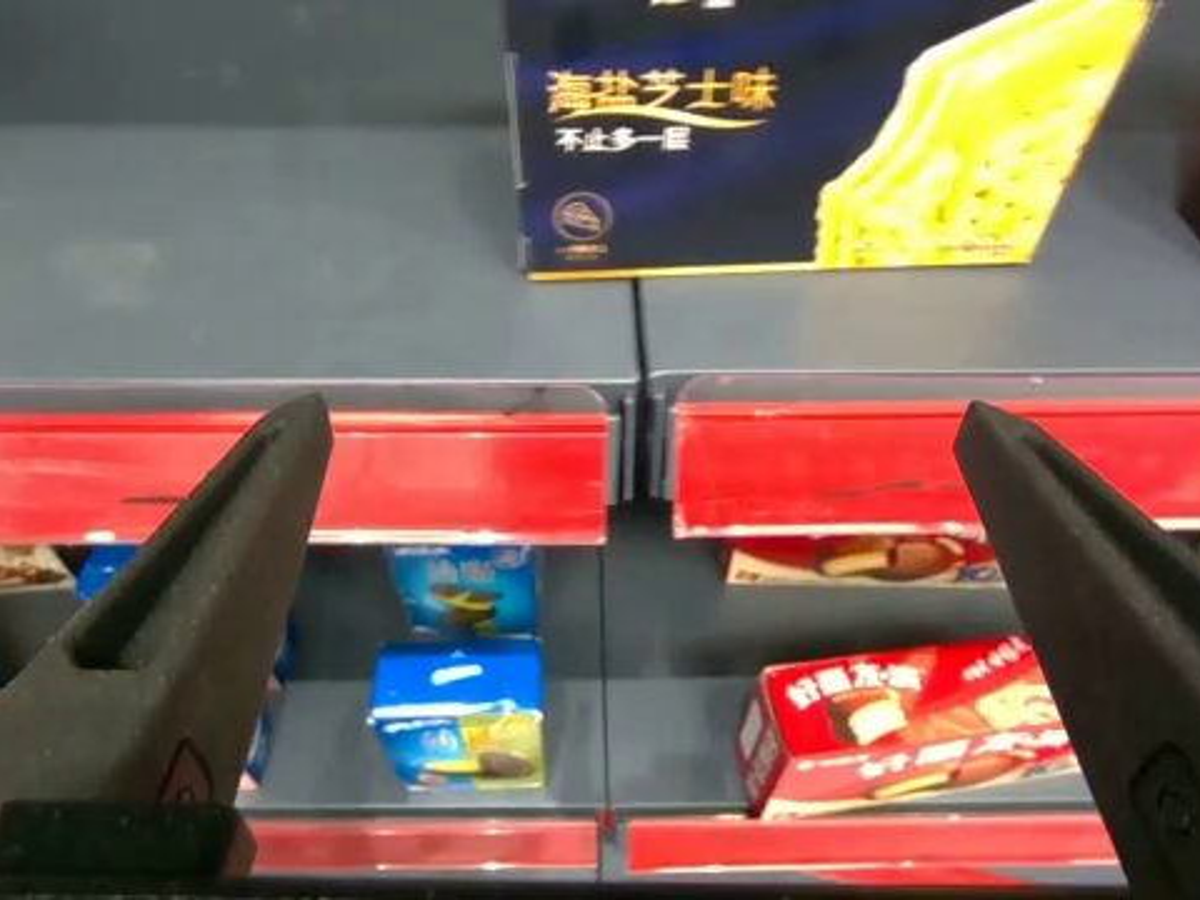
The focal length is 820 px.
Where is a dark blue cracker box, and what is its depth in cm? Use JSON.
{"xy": [458, 691], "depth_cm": 45.3}
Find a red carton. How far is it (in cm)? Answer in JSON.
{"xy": [908, 723], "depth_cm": 46.2}
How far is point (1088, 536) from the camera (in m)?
0.093
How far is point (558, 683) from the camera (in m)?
0.584
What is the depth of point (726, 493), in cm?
23.1
